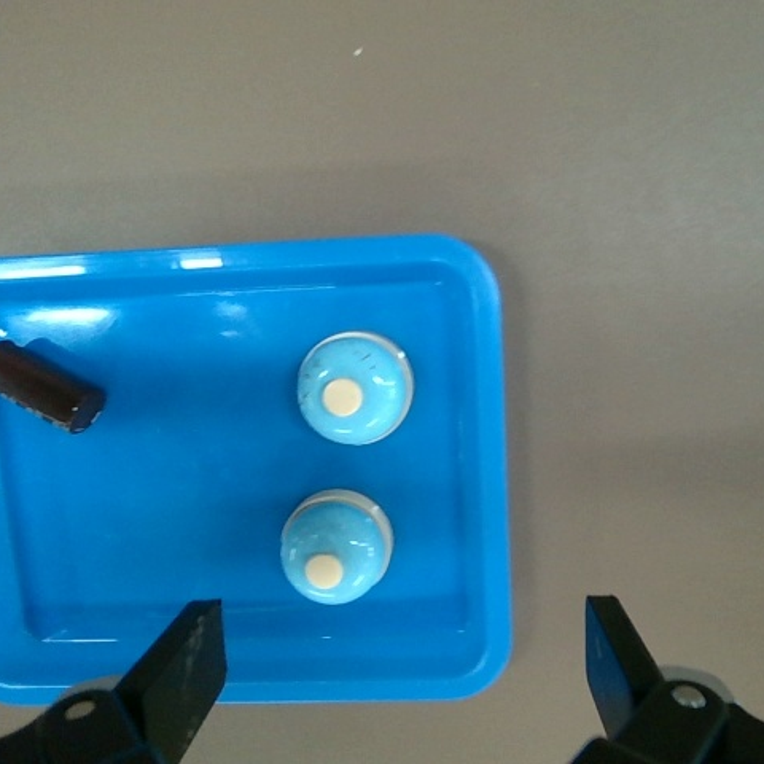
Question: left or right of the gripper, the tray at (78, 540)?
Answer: Left.

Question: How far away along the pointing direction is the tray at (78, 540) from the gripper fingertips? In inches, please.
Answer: 8 inches.

